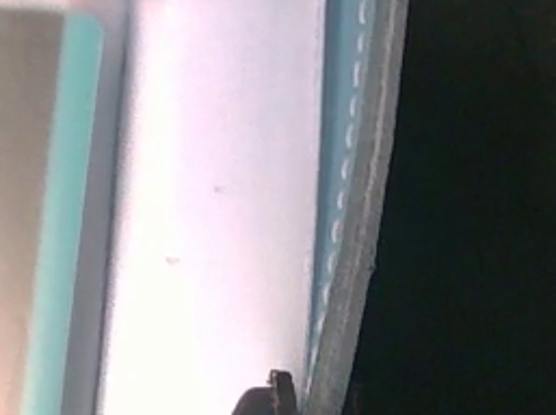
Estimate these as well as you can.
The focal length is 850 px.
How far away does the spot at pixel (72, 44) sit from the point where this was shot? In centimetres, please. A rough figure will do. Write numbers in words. thirteen centimetres
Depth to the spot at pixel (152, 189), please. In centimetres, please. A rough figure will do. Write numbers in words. thirteen centimetres
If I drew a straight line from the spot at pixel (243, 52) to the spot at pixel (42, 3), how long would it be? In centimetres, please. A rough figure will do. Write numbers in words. four centimetres
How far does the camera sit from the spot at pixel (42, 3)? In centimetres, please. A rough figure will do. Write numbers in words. thirteen centimetres
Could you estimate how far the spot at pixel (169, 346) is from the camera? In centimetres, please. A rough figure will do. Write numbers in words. twelve centimetres
